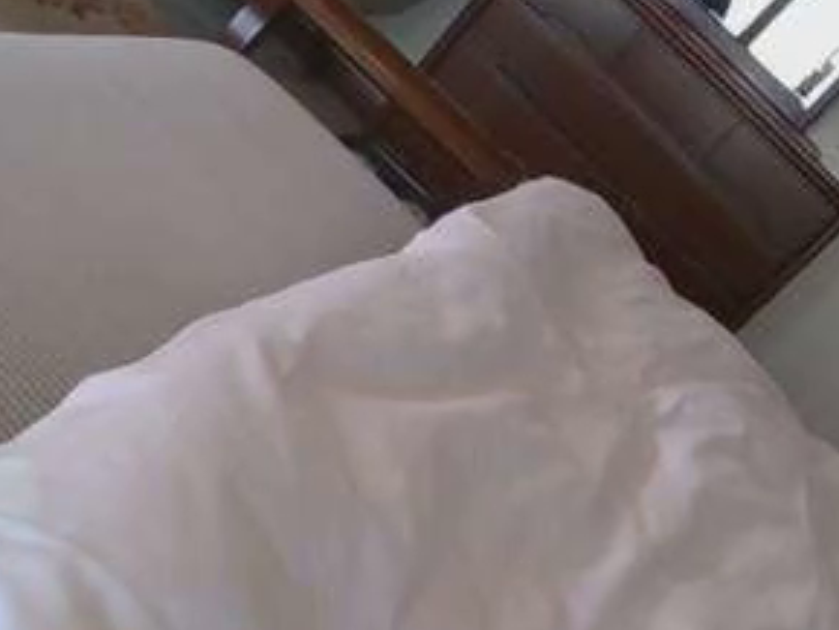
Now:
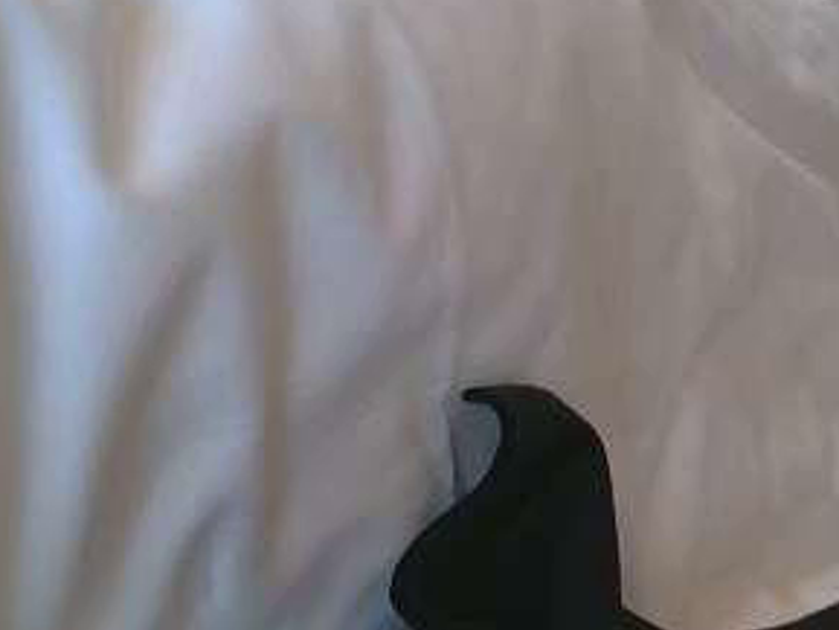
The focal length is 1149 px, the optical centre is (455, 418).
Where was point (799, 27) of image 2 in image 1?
[450, 276]
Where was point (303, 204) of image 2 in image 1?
out of view
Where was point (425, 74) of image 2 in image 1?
[121, 577]
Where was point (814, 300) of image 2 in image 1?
[516, 498]
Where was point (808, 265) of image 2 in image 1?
[502, 474]
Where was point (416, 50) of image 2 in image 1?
[112, 566]
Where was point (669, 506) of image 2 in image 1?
out of view
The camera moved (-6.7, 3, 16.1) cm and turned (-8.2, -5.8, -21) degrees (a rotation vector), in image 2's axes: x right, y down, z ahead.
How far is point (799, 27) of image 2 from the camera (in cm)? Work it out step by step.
Same point in image 1: (450, 276)
Lens distortion: small
Corrected for the turn = (450, 276) rotated by (8.2, 5.8, 21) degrees = (650, 136)
Parallax in x = 650 − 799 = -149 px
Pixels from centre = 650 − 455 = 195 px
Depth = (focal length × move right − pixels from centre × move ahead) ÷ parallax = (1149 × (-6.7) − 195 × 16.1) ÷ (-149) = (-7698.3 − 3139.5) ÷ (-149) = -10837.8 ÷ (-149) = 72.7 cm
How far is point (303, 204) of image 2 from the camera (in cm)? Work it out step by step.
Same point in image 1: out of view, so can't triangulate
Depth by eye ≈ 18.8 cm
